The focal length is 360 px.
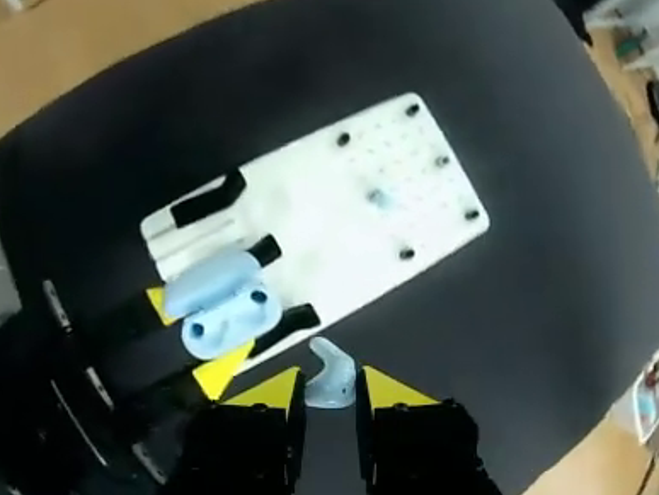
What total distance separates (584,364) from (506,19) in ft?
1.551

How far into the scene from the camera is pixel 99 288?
0.929ft

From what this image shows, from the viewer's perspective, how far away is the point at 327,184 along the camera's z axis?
318mm

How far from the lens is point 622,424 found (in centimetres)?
110.5

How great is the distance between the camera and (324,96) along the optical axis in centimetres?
33.2

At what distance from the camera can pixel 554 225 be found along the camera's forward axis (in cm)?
35.6

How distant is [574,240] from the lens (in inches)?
14.14

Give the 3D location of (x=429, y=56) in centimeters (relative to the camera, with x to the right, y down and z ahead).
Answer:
(11.1, -21.5, 35.4)

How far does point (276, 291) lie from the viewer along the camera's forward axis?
30.2cm

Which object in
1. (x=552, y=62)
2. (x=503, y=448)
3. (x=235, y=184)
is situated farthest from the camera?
(x=552, y=62)

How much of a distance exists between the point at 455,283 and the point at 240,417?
11.41 inches

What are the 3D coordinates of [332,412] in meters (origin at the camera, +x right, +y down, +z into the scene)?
(0.002, 0.150, 0.304)

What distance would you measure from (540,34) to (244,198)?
0.470 metres

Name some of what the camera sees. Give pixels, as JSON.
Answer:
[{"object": "pale-blue earbud", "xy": [326, 371]}]

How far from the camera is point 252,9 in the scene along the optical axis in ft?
1.094

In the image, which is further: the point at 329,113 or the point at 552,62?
the point at 552,62

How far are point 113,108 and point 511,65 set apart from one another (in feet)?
1.525
